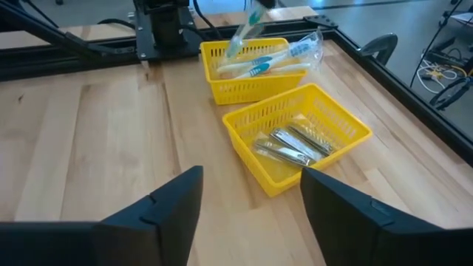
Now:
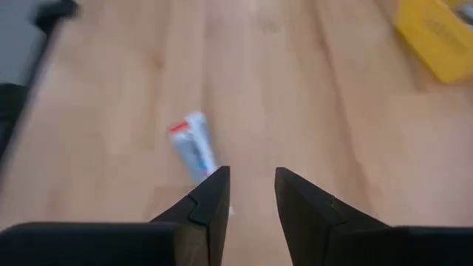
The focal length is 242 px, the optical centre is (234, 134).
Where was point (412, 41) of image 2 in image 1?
[246, 163]
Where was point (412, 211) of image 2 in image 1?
out of view
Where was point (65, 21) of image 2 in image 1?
out of view
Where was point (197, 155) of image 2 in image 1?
out of view
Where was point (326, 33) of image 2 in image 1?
[181, 163]
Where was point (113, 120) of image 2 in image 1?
out of view
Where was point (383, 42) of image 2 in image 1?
[227, 165]
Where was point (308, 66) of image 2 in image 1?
hidden
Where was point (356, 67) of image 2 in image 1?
[205, 193]
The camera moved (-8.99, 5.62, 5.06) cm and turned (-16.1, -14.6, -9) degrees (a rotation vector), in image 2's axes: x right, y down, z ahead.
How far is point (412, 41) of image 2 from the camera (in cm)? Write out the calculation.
Same point in image 1: (246, 163)
Lens distortion: small
Corrected for the turn = (246, 163) rotated by (16.1, 14.6, 9) degrees = (311, 101)
Parallax in x = 311 - 412 = -101 px
Pixels from centre = 311 - 234 = 77 px
Depth = (focal length * move right - pixels from centre * move ahead) / parallax = (242 * (-8.99) - 77 * 5.06) / (-101) = (-2175.58 - 389.62) / (-101) = -2565.2 / (-101) = 25.4 cm
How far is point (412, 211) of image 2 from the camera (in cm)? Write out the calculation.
Same point in image 1: out of view, so can't triangulate
Estimated depth ≈ 18.7 cm
